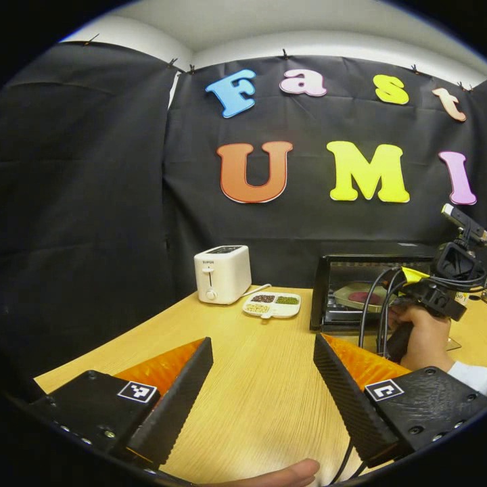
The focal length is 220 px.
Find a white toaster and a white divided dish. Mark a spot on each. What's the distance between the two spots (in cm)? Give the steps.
White toaster: at (223, 276), depth ≈ 56.8 cm
White divided dish: at (262, 306), depth ≈ 54.3 cm
Offset in the image plane ≈ 13.7 cm
Depth offset = 56.8 − 54.3 = 2.5 cm
Total distance = √(offset in the image plane² + depth offset²) = √(13.7² + 2.5²) = 13.9 cm
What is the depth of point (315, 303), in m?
0.421
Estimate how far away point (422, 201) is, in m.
0.654
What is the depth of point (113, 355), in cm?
29.8
